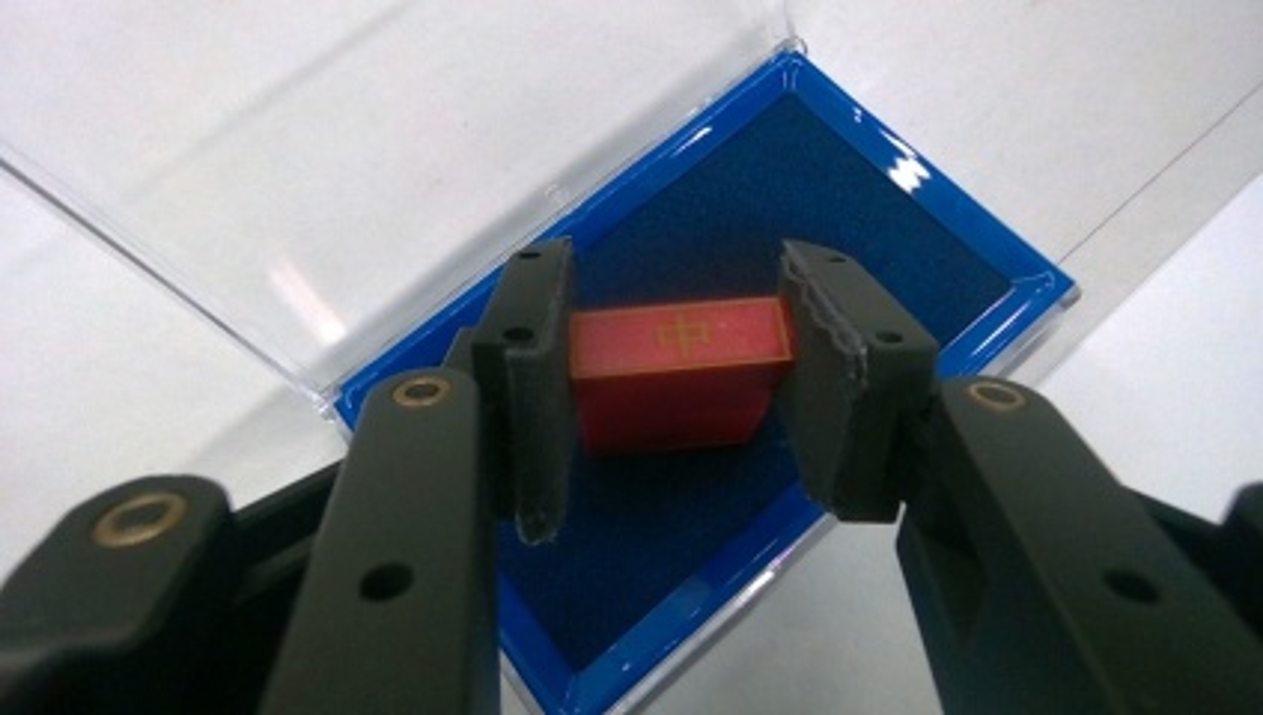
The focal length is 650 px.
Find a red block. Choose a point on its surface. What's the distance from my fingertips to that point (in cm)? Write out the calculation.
Where the fingertips would meet: pixel (660, 329), depth ≈ 10.8 cm
Red block: pixel (677, 370), depth ≈ 8.8 cm
Forward = object depth - fingertip depth = 8.8 - 10.8 = -2.0 cm
Right of the fingertips ≈ 0.2 cm
Down from the fingertips ≈ 0.6 cm
Straight-line distance = sqrt(forward^2 + right^2 + down^2) = sqrt((-2.0)^2 + 0.2^2 + 0.6^2) = 2.1 cm
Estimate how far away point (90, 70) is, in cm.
18.9
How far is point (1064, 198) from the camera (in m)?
0.153
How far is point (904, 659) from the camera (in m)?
0.125
